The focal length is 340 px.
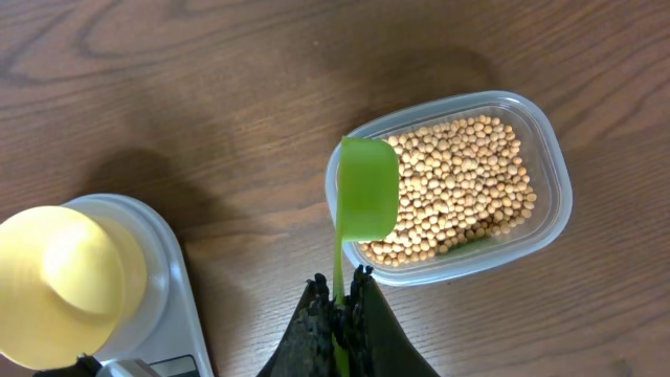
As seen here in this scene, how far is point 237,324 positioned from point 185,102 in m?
0.218

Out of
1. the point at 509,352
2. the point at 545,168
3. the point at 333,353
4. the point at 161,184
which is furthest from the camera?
the point at 161,184

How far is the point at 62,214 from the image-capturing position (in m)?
0.248

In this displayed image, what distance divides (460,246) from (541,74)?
0.177m

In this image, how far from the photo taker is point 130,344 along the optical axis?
0.287m

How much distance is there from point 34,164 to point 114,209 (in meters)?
0.132

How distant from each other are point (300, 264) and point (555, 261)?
224mm

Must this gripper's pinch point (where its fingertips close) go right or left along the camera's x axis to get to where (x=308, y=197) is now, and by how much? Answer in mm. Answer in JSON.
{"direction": "left", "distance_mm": 22}

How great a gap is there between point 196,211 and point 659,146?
415 mm

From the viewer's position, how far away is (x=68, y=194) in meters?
0.337

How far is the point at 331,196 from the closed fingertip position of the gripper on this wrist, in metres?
0.148

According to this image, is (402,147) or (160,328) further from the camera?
(160,328)

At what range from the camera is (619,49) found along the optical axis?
29.5 centimetres

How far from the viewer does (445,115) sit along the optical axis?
9.70 inches

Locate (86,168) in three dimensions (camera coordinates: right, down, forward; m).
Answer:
(-0.245, -0.019, 0.336)

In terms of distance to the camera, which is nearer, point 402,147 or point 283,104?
point 402,147

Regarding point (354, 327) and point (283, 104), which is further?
point (283, 104)

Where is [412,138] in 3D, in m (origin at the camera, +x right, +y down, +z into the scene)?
(0.060, -0.036, 0.253)

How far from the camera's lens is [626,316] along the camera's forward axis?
285 mm

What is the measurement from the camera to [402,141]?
252 mm

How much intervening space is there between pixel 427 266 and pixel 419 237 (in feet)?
0.073

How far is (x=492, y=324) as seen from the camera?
29.5 cm

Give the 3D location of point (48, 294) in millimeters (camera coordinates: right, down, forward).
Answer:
(-238, 91, 283)

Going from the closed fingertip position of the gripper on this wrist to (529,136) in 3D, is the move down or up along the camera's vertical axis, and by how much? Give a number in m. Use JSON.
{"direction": "up", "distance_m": 0.070}

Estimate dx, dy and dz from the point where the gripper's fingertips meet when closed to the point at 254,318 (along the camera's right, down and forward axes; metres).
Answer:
(-0.071, 0.088, 0.219)

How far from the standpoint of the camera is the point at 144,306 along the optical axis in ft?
0.932

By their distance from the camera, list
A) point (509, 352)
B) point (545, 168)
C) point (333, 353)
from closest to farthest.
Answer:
point (333, 353)
point (545, 168)
point (509, 352)
